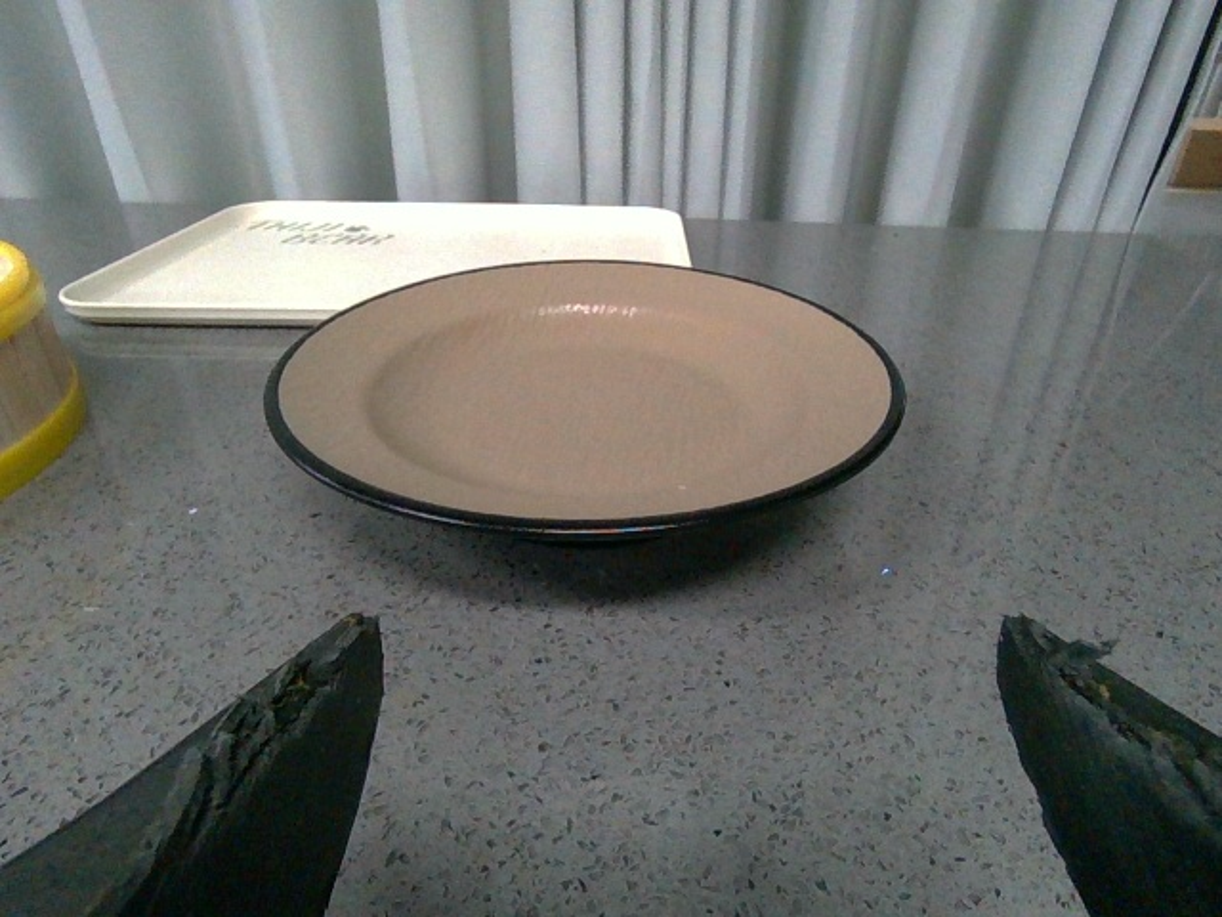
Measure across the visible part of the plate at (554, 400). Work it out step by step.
Actual span ≈ 21.1 cm
Edges: (266, 400), (904, 400)
Span in the image = 904 − 266 = 638 px
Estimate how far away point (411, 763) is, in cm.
19.0
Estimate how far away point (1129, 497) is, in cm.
29.9
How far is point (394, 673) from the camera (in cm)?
21.5
